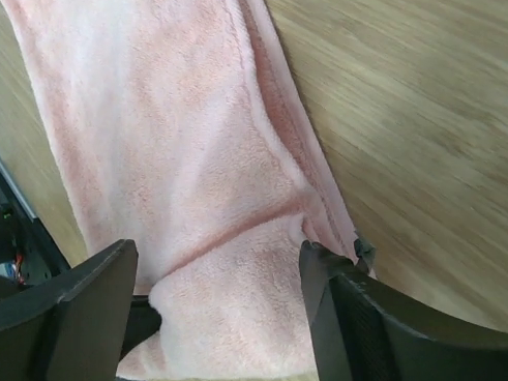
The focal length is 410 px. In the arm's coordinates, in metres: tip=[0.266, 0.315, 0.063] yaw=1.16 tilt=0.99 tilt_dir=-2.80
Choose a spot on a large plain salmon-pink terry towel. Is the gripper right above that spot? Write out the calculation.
Large plain salmon-pink terry towel: pixel (184, 145)
Going straight down, the gripper lands at: (274, 232)
Gap right in the picture ≈ -0.058 m
Gap up in the picture ≈ 0.033 m
Picture right, in the arm's axes = (cos(yaw), sin(yaw)) = (cos(1.16), sin(1.16)) = (0.399, 0.917)
Picture up, in the arm's axes = (-sin(yaw), cos(yaw)) = (-0.917, 0.399)
Move = gap right * picture right + gap up * picture up = -0.058 * (0.399, 0.917) + 0.033 * (-0.917, 0.399) = (-0.053, -0.040) m
Goal = tip + move = (0.266, 0.315) + (-0.053, -0.040) = (0.213, 0.275) m
Length of the move = sqrt((-0.053)^2 + (-0.040)^2) = 0.066 m
Lined up (within 0.02 m)? 0.066 >= 0.02, so no
